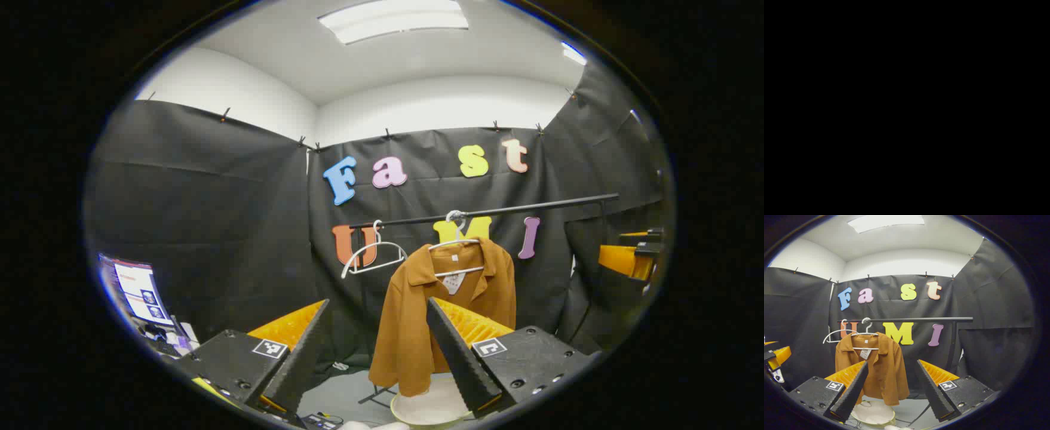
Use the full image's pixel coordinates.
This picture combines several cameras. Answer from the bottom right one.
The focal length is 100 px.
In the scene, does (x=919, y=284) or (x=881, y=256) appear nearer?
(x=919, y=284)

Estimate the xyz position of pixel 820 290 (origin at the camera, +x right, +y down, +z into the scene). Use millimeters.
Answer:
(-1175, -527, 862)

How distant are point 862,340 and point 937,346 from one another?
0.890m

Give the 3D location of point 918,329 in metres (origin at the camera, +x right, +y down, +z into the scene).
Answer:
(0.140, 0.094, 1.092)

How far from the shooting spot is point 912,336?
1078 mm

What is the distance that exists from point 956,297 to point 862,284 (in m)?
1.304

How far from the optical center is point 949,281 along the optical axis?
3.835 feet

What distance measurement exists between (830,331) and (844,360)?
963 millimetres

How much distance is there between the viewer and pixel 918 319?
0.357m

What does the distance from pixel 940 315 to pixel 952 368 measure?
2.587 ft

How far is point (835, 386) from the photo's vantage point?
52 mm

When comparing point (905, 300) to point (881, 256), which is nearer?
point (905, 300)

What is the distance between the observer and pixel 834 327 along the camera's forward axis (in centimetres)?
104.2

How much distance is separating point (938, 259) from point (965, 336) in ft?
5.684

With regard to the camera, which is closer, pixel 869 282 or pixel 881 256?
pixel 869 282

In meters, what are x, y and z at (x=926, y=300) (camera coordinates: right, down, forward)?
(0.245, -0.297, 1.134)

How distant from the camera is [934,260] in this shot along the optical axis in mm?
1496

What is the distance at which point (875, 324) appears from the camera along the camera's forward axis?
1080 millimetres

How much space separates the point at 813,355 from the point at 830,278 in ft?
4.348

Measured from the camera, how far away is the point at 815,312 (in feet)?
2.716

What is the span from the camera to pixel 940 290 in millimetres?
1157
